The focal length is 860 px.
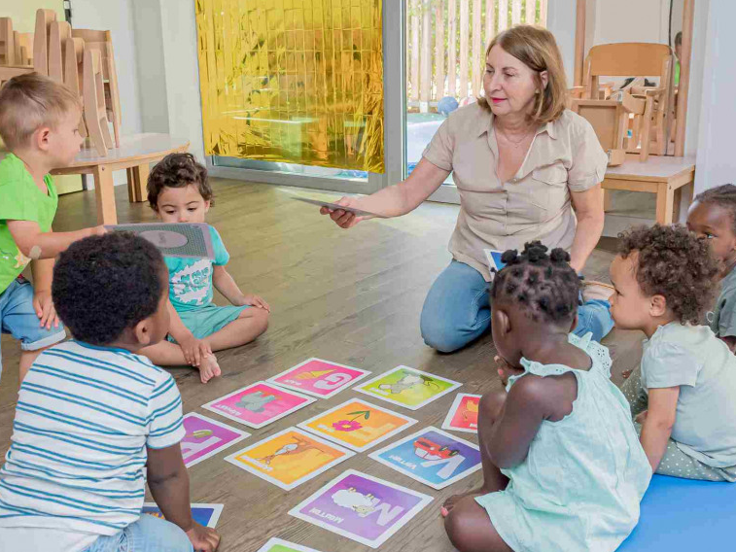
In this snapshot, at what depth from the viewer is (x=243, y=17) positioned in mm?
5809

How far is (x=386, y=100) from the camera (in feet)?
17.3

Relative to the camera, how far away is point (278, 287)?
11.6 feet

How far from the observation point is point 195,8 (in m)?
6.06

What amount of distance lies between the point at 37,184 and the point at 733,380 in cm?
173

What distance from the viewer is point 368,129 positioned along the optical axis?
5420 millimetres

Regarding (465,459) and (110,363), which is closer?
(110,363)

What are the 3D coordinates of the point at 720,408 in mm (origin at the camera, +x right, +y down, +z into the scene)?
(749, 282, 1800)

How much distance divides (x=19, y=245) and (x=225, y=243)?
2.19m

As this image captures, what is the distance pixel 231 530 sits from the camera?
1.77m

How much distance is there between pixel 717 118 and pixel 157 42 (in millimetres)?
3759

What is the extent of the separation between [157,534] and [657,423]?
3.40 feet

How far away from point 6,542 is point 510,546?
89 centimetres

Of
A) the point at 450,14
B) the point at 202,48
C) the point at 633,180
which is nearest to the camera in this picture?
the point at 633,180

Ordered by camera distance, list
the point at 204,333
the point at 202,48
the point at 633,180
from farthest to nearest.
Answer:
the point at 202,48 > the point at 633,180 > the point at 204,333

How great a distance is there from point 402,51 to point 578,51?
1.31m

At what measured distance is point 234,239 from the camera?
172 inches

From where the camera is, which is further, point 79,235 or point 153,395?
point 79,235

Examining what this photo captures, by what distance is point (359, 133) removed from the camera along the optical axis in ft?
18.0

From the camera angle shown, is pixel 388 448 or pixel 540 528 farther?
pixel 388 448

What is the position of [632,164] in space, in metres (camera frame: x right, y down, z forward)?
(1.19, -0.50, 3.85)

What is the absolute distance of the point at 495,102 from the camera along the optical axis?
8.62ft

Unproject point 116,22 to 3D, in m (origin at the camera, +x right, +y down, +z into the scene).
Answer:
(-1.69, -1.70, 5.79)
